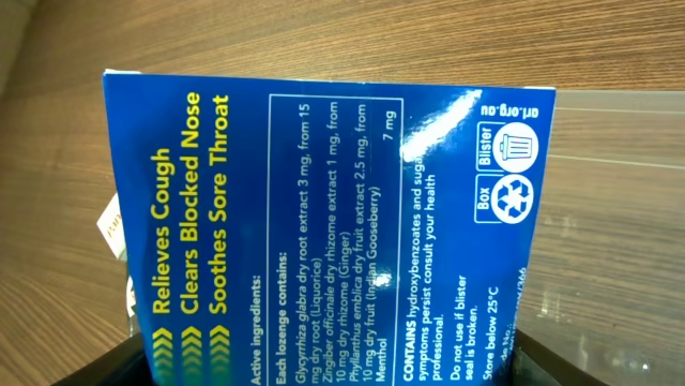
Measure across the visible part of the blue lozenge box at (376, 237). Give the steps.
Physical size ≈ 7.4 cm
Edge pixels: (125, 228), (530, 243)
Size in pixels = sqrt((530 - 125)^2 + (243 - 228)^2) = 405 px
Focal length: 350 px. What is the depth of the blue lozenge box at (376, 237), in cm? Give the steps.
Depth = focal length * physical size / size in pixels = 350 * 7.4 / 405 = 6.4 cm
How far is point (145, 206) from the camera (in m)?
0.059
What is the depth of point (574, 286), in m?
0.153
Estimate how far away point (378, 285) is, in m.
0.064
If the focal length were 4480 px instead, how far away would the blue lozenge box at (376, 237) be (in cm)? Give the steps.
Depth = focal length * physical size / size in pixels = 4480 * 7.4 / 405 = 81.9 cm
